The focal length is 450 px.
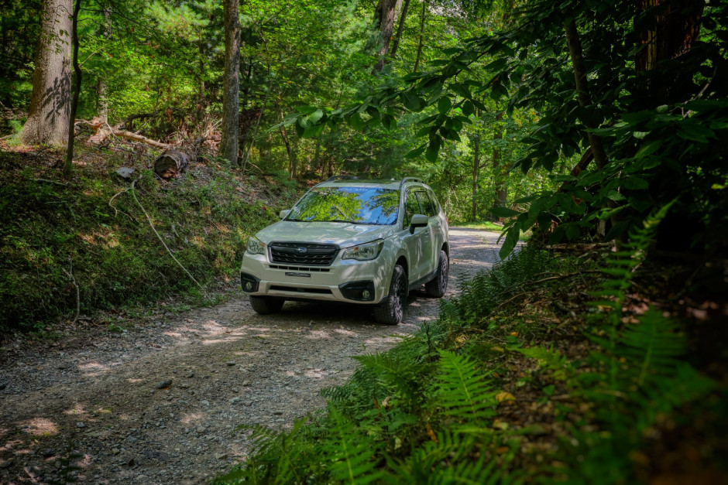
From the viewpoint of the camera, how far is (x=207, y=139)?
1491cm

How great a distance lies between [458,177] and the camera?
31891 mm

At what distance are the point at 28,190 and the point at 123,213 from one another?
1588 millimetres

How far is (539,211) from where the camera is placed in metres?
2.72

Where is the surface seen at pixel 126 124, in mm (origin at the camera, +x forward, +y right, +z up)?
(14758, -7721, 3829)

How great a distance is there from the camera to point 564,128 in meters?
3.62

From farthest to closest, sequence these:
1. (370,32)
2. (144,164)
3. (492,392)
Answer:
(370,32) → (144,164) → (492,392)

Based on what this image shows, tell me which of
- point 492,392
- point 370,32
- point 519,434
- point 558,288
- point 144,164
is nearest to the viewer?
point 519,434

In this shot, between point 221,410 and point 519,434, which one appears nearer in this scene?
point 519,434

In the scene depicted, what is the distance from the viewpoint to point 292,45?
1501 cm

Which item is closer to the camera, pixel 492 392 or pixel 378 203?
pixel 492 392

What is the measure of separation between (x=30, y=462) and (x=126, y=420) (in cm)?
79

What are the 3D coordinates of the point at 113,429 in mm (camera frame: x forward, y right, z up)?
(3781, -2088, -1562)

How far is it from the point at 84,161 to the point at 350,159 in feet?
31.6

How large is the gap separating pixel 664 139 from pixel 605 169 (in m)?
0.47

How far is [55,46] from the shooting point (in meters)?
10.1

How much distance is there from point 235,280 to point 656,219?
9.34 m

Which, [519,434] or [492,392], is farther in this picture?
[492,392]

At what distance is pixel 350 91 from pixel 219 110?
5.41 metres

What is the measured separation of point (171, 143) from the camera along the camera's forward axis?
14172 millimetres

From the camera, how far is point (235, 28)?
13.5 metres

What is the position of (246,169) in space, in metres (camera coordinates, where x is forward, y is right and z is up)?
(15.43, -3.99, 2.50)

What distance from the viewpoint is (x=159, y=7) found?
13633mm
